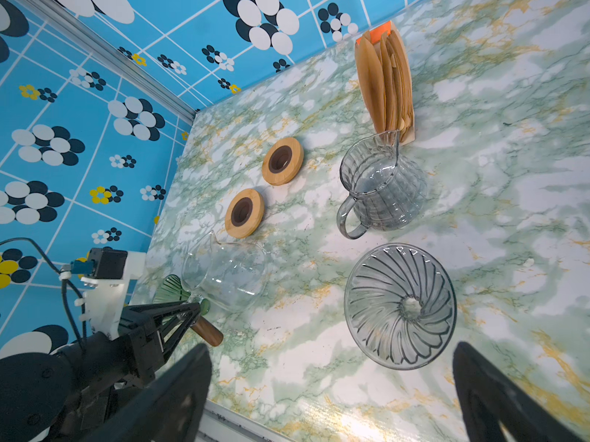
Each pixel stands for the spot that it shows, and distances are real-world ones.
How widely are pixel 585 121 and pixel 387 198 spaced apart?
240mm

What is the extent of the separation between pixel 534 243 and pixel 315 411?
1.077 feet

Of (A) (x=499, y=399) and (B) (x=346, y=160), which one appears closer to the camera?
(A) (x=499, y=399)

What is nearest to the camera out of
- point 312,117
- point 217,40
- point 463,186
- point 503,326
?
point 503,326

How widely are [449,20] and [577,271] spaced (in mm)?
423

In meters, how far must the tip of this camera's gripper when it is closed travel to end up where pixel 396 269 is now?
0.197

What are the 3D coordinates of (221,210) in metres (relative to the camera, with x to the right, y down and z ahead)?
(-0.170, -0.026, 0.624)

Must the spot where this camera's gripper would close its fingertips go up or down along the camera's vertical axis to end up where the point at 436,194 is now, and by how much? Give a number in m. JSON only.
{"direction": "up", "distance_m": 0.083}

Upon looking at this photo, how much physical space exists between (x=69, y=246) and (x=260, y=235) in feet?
1.797

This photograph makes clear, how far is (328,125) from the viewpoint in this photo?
0.492 metres

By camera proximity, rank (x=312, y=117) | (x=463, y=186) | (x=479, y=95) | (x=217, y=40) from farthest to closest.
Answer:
(x=217, y=40)
(x=312, y=117)
(x=479, y=95)
(x=463, y=186)

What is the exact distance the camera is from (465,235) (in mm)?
277

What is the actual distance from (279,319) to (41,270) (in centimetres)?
63.3

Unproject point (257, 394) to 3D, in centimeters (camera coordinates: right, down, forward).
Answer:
(-5.3, 24.7, 39.4)

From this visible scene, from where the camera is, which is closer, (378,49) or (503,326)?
(503,326)

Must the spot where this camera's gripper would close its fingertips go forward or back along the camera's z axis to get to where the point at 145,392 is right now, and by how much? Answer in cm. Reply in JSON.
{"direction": "back", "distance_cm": 2.2}

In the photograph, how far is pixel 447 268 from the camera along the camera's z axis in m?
0.280

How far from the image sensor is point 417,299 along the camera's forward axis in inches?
10.83

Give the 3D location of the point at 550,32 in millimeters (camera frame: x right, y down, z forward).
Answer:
(349, -244, 282)

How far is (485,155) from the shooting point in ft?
0.950

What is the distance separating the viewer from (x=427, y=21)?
16.52 inches

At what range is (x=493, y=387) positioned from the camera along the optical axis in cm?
6.4

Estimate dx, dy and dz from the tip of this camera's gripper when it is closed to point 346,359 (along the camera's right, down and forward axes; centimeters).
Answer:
(5.6, 12.4, 23.0)

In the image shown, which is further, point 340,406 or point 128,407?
point 340,406

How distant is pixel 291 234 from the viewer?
1.502 feet

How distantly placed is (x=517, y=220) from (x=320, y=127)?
372 mm

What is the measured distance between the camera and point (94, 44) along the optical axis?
0.763 metres
